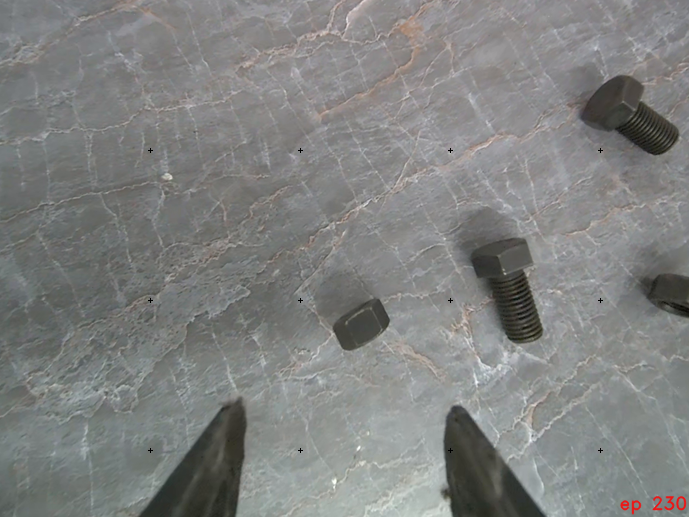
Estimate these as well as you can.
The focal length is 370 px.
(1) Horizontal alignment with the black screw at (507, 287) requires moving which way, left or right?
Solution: right
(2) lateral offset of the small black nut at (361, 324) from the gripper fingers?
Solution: 0.009m to the right
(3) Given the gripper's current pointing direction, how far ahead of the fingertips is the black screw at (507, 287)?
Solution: 0.068m
